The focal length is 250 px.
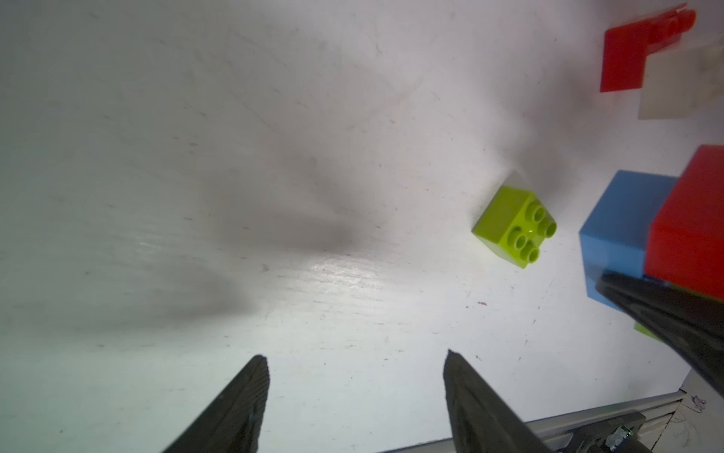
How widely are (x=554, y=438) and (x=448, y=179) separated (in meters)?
0.351

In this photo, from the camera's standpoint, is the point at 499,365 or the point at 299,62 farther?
the point at 499,365

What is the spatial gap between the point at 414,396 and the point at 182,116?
20.0 centimetres

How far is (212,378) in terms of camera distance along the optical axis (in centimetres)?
11.7

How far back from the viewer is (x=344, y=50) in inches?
3.79

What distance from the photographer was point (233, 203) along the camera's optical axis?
9.8 cm

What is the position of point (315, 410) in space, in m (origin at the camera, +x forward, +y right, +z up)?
(0.146, -0.024, -0.101)

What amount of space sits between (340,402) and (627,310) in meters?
0.158

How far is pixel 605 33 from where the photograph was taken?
14.3 centimetres

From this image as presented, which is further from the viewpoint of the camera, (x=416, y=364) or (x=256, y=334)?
(x=416, y=364)

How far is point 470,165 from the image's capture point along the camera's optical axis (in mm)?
134

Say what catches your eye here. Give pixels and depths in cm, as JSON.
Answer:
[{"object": "loose green brick", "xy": [513, 227], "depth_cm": 13.5}]

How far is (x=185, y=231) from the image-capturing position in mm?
95

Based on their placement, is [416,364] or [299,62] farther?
[416,364]

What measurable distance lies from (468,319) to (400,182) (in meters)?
0.110

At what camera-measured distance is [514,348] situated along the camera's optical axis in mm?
206

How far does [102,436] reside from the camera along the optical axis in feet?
0.346

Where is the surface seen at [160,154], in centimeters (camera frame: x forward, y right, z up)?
(8.6, -6.7, 2.2)
